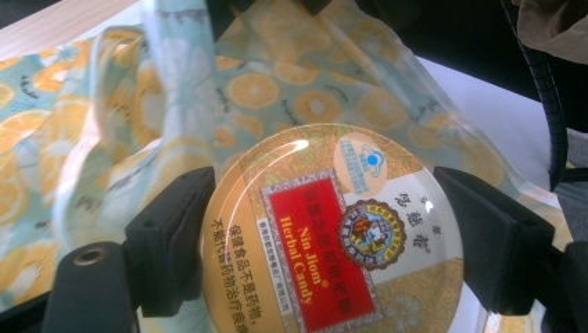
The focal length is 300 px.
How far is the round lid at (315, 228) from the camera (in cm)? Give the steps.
True size ~ 6.1 cm
Edge pixels: (203, 228), (456, 228)
Apparent size = 456 - 203 = 253 px
Depth = focal length * true size / apparent size = 300 * 6.1 / 253 = 7.2 cm
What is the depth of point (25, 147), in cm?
22.8
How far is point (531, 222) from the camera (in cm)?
6.4
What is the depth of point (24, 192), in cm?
21.2
